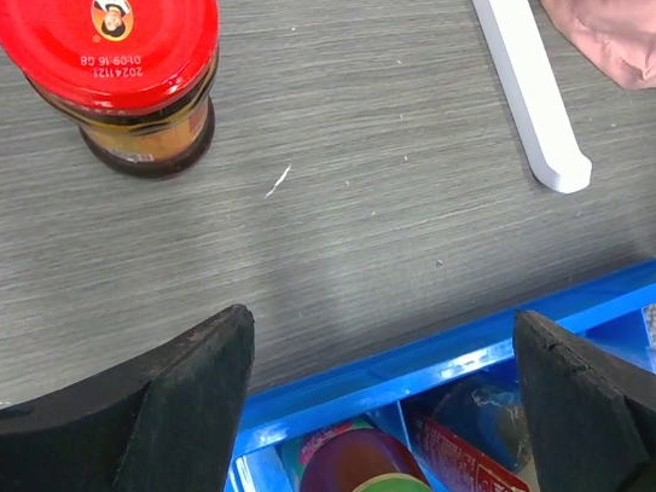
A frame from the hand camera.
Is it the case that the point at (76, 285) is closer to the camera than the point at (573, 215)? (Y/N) Y
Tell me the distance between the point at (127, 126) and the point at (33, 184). 12.5 cm
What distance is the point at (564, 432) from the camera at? 9.8 cm
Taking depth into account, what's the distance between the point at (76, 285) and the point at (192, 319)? 6.1 cm
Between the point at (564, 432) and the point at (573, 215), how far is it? 29.9 cm
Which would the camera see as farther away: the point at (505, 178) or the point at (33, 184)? the point at (505, 178)
